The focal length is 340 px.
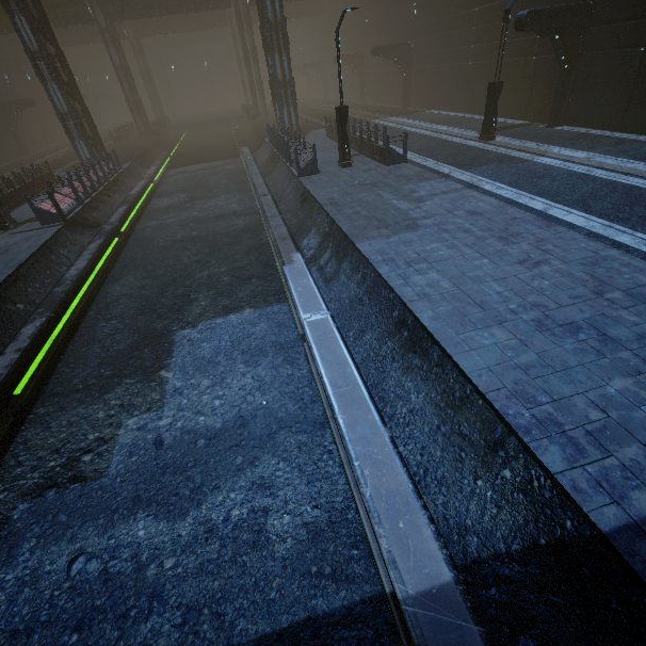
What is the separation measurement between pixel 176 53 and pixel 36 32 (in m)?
58.3

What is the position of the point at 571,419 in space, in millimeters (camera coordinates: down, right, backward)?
(1212, 3143, -4336)

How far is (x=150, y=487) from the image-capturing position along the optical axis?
543cm

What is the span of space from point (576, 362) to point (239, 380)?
5.89 metres

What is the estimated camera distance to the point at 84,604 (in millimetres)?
4278

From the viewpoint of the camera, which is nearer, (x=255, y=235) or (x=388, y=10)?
(x=255, y=235)

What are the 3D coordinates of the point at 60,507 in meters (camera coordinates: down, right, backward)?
(2.87, -4.08, -5.33)

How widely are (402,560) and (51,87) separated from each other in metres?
28.5

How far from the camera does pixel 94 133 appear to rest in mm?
23563

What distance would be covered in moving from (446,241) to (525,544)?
265 inches

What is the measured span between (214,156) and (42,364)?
26514 mm

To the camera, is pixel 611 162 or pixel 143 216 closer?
pixel 611 162

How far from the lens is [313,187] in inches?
557

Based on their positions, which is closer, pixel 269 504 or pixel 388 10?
pixel 269 504

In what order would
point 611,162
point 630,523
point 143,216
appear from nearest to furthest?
point 630,523 → point 611,162 → point 143,216

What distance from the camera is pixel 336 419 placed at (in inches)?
204

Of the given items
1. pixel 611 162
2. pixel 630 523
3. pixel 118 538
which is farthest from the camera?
pixel 611 162

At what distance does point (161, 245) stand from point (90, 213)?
5495 millimetres

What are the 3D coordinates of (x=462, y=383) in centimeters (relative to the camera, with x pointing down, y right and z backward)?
(91, 212, -522)

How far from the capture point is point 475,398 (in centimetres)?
496

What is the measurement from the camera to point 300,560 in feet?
14.4

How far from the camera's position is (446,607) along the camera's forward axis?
331 centimetres

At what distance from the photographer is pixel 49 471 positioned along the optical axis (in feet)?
19.3
